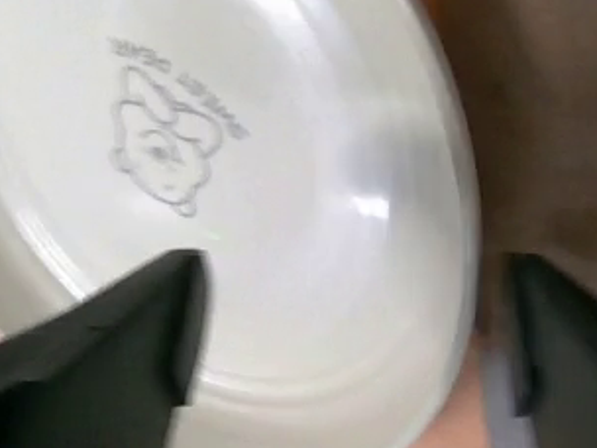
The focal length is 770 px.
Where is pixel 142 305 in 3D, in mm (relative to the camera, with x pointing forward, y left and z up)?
(121, 23, -12)

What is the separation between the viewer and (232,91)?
0.615 ft

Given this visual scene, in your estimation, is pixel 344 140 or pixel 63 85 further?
pixel 63 85

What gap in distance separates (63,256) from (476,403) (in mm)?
145

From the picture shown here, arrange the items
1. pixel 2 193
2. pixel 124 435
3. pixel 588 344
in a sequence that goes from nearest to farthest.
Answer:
pixel 588 344 < pixel 124 435 < pixel 2 193

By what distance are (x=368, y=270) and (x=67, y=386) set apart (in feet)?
0.330

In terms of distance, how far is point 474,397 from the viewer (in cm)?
18.8

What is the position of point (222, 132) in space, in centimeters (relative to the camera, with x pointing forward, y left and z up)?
(19.6, 1.9, 2.3)

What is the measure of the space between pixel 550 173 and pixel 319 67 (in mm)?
55

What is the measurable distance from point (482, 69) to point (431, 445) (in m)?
0.106

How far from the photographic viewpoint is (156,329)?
5.07 inches

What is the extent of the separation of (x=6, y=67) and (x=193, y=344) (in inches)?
5.03

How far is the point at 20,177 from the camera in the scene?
0.846 feet

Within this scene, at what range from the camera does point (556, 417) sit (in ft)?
0.370

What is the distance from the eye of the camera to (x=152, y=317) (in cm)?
12.6

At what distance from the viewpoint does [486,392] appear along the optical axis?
185 millimetres

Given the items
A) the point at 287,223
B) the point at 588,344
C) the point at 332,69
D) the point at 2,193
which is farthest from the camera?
the point at 2,193

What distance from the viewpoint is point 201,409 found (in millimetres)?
246

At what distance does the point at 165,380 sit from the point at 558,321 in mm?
66

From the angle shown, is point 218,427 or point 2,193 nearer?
point 218,427

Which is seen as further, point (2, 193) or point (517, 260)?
point (2, 193)

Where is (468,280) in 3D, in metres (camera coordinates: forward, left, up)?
(0.144, -0.032, -0.011)

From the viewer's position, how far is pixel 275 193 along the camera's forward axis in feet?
0.639
